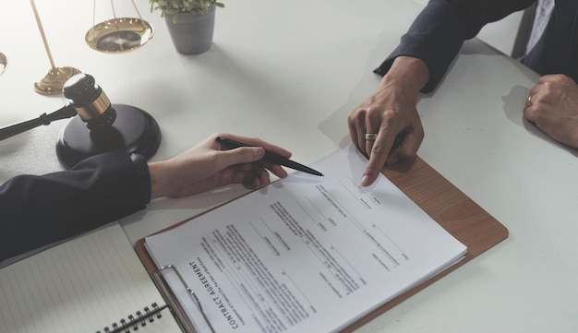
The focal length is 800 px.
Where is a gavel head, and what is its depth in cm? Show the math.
Location: (90, 101)
Opposite edges: (71, 77), (109, 126)
Size in the image = sqrt((109 - 71)^2 + (126 - 77)^2) = 62 px
Physical size: about 7.0 cm
Depth = focal length * physical size / size in the image = 800 * 7.0 / 62 = 90.3 cm
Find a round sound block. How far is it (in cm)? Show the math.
Location: (111, 137)
Opposite edges: (56, 147), (159, 127)
Size in the image = sqrt((159 - 56)^2 + (147 - 127)^2) = 105 px
Physical size: about 12.3 cm
Depth = focal length * physical size / size in the image = 800 * 12.3 / 105 = 93.7 cm
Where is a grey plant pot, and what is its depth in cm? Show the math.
Location: (192, 31)
Opposite edges: (171, 38), (214, 24)
Size in the image = sqrt((214 - 171)^2 + (38 - 24)^2) = 45 px
Physical size: about 6.2 cm
Depth = focal length * physical size / size in the image = 800 * 6.2 / 45 = 110.2 cm
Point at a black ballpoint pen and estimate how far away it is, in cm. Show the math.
Location: (270, 157)
Opposite edges: (216, 138), (322, 174)
Size in the image = sqrt((322 - 216)^2 + (174 - 138)^2) = 112 px
Physical size: about 12.8 cm
Depth = focal length * physical size / size in the image = 800 * 12.8 / 112 = 91.4 cm
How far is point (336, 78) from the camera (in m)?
1.09
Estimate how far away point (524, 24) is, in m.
1.46
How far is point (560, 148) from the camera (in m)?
0.98
